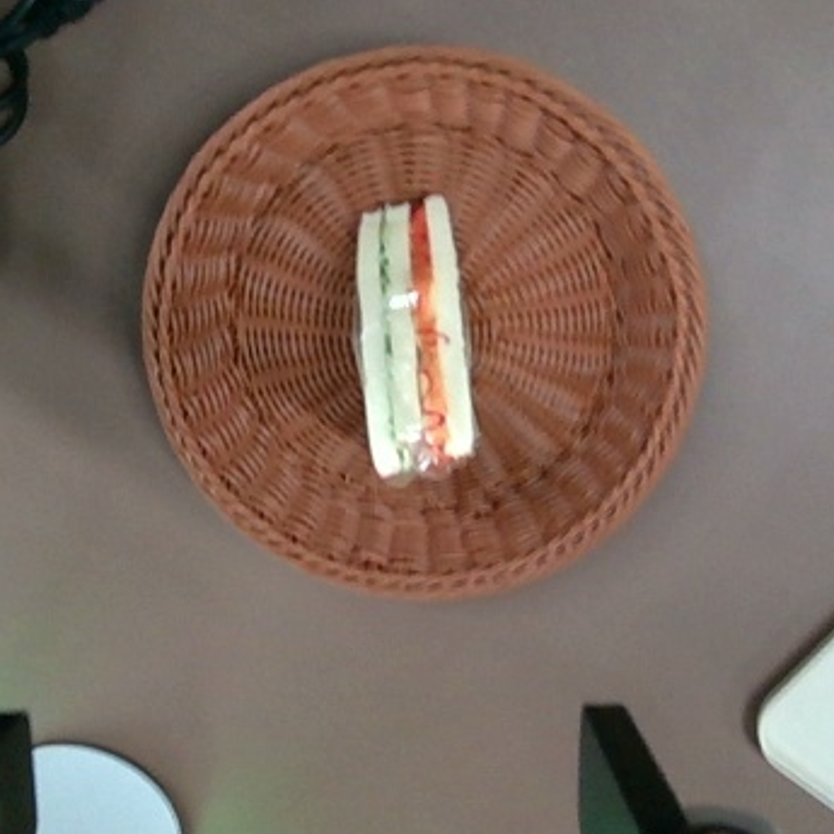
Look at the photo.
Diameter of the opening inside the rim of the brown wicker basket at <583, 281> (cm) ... 27
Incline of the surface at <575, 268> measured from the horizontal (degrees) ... 6
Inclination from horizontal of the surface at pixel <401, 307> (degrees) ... 43
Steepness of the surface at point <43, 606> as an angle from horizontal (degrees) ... 0
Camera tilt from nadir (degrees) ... 17
